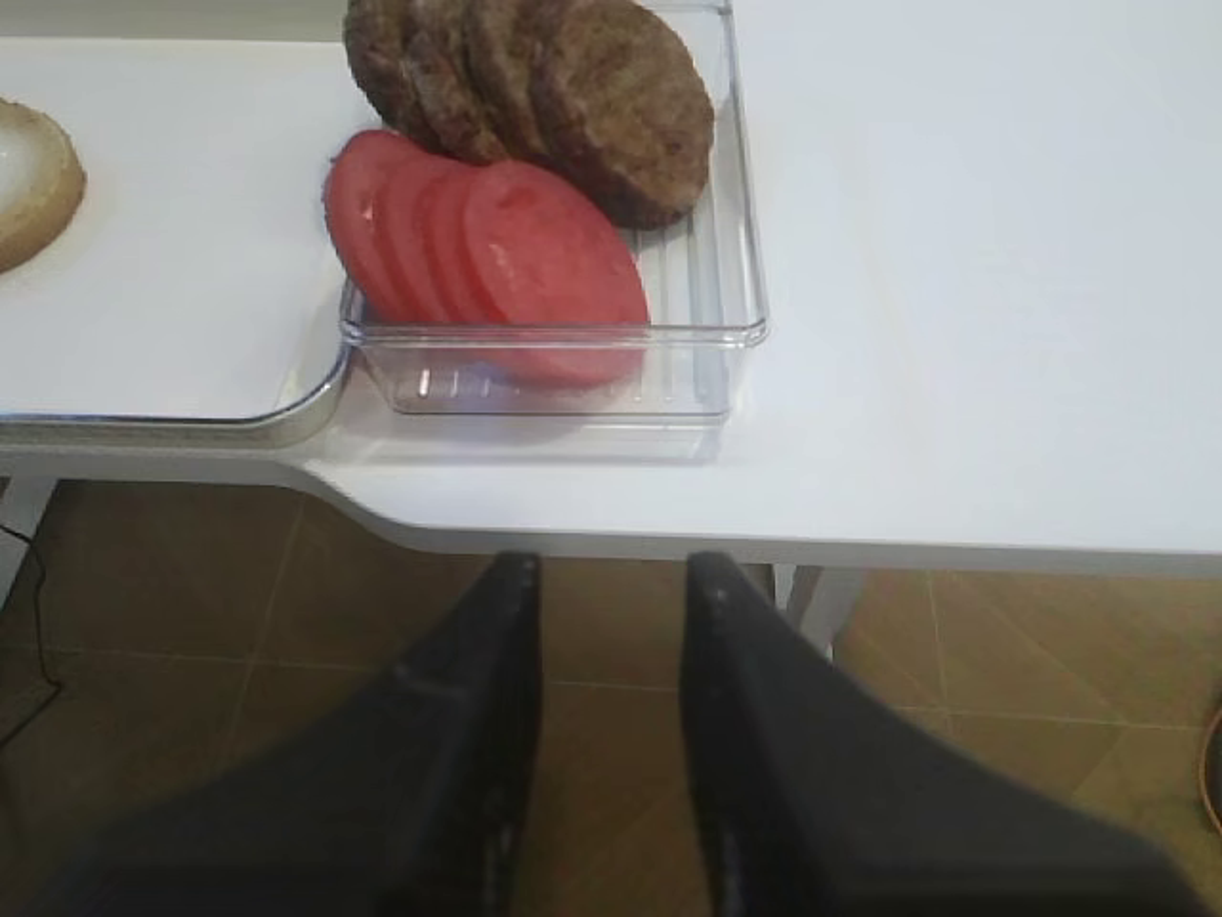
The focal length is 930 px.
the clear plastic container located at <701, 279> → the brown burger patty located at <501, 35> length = 4.5 in
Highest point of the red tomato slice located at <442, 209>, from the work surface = 2.2 in
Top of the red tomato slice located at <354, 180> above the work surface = 2.6 in
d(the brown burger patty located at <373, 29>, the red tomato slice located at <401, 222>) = 3.3 in
